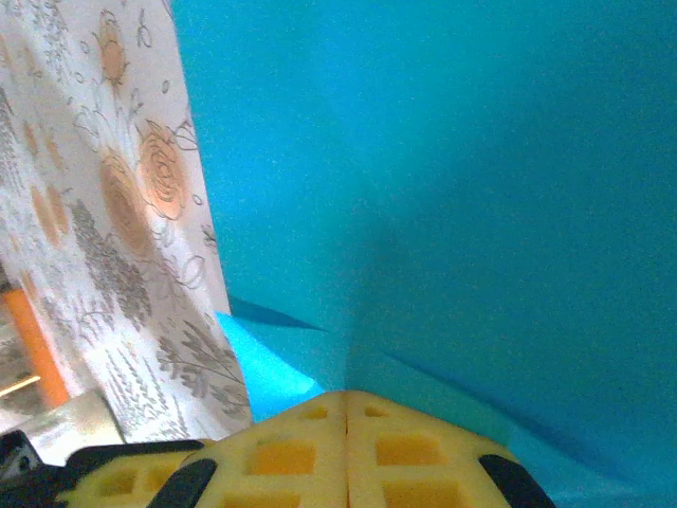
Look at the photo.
1. Find which of pixel (434,395) and pixel (141,277) lies farther from the camera.
pixel (141,277)
2. Give me the direct distance from pixel (394,283) to pixel (434,395).
approximately 0.02 metres
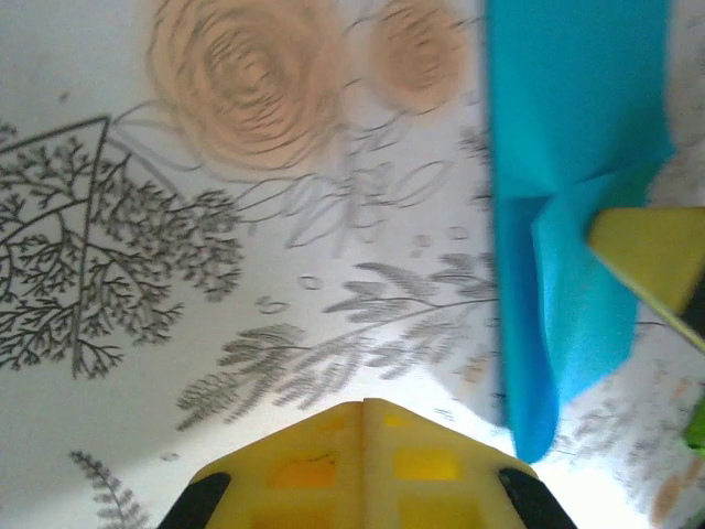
3. Find which of pixel (506,262) and pixel (483,78) lies farther from the camera.
pixel (506,262)
4. Give me the direct distance from pixel (506,262) to pixel (348,68).
approximately 0.08 metres
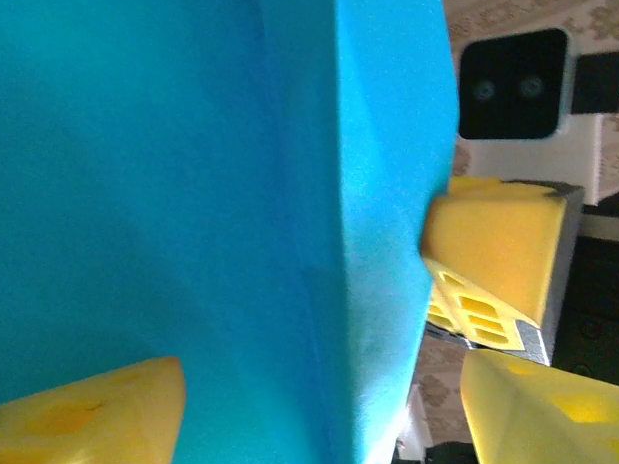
5. Find which of pixel (548,334) and pixel (139,412) lies farther from the camera.
pixel (548,334)
6. Give me the direct distance from pixel (29,122) to pixel (548,334).
approximately 0.13 metres
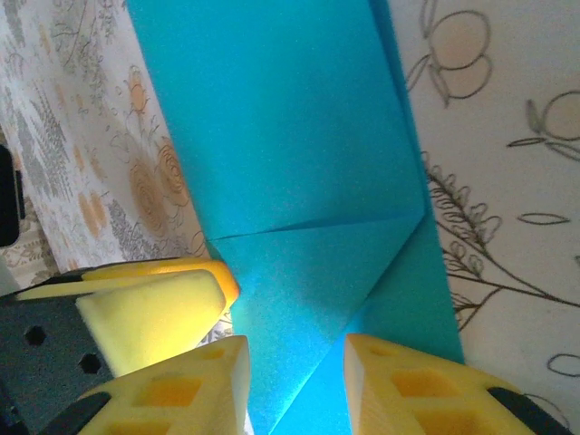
7. Find which of pixel (240,146) and pixel (419,52) lies farther from the camera.
pixel (240,146)
8. Give me the direct distance from pixel (207,380) to pixel (419,52).
approximately 0.07 metres
